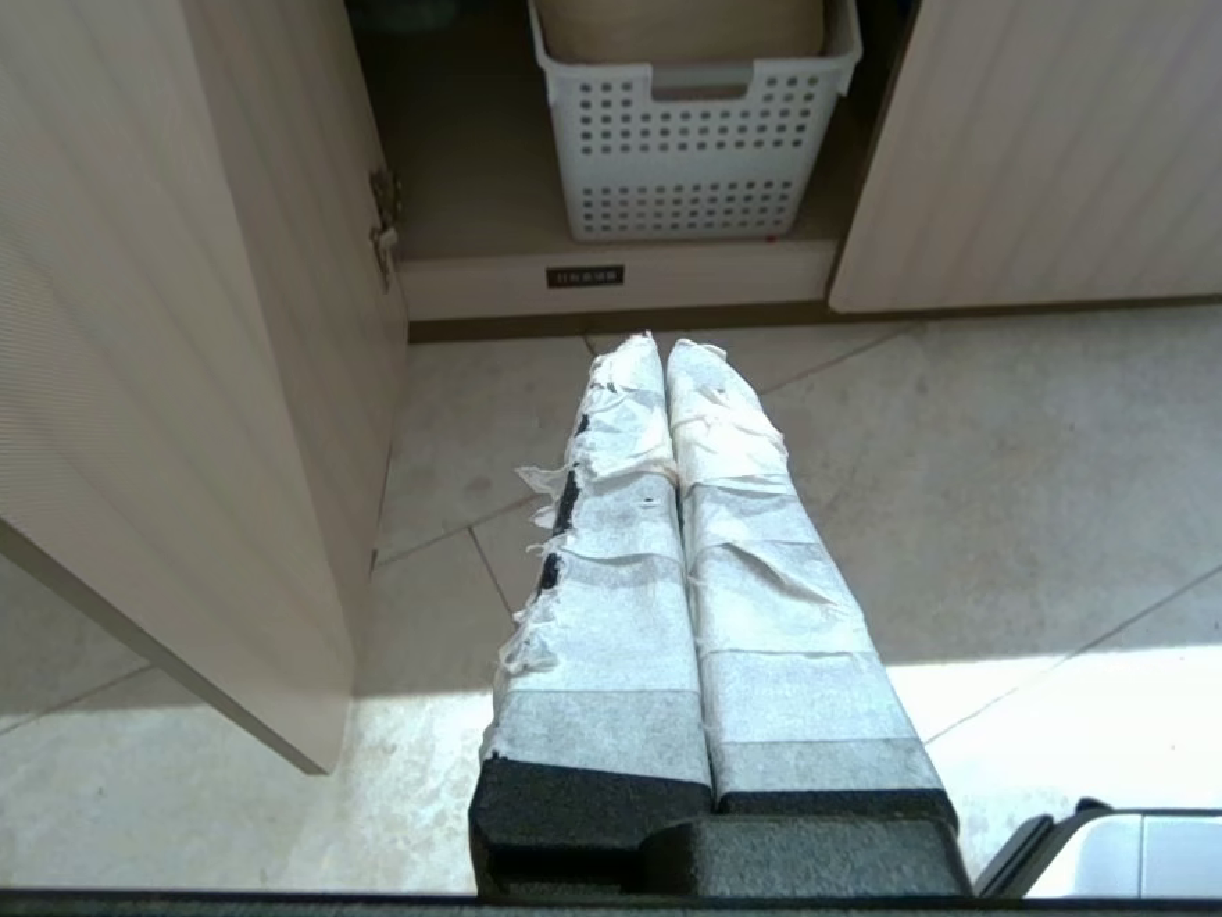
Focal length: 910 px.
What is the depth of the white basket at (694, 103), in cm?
74.2
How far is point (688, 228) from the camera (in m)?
0.873
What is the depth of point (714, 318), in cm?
91.2
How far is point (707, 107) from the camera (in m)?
0.745
